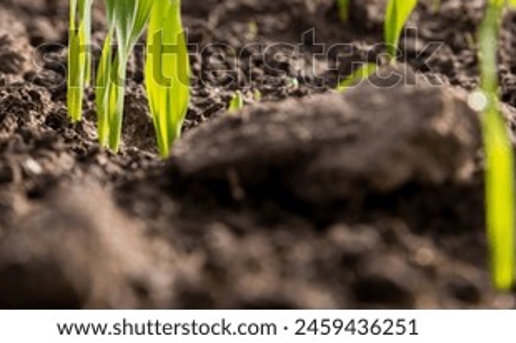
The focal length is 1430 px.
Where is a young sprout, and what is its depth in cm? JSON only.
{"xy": [496, 159], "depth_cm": 32.5}
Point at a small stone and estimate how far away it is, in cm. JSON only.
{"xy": [338, 140], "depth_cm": 36.7}
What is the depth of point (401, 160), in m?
0.358
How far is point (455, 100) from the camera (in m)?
0.374
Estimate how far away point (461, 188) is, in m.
0.372
